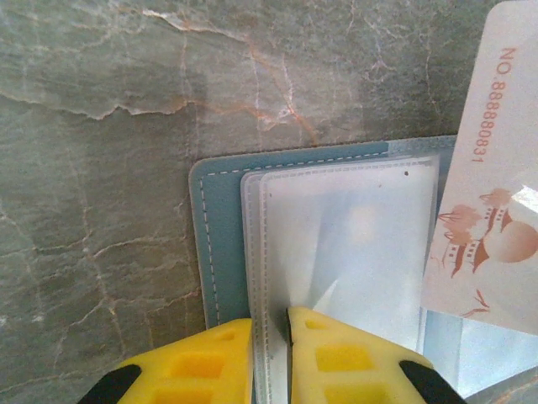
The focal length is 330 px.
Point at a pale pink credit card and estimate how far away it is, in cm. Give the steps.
Pixel: (481, 277)
Endpoints: (479, 48), (479, 320)
Span in pixels = 320 - 48 = 272 px
Physical span ~ 7.2 cm
Depth = focal length * physical span / span in pixels = 330 * 7.2 / 272 = 8.7 cm
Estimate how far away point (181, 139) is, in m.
0.082
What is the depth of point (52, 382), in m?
0.085
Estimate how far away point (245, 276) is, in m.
0.095
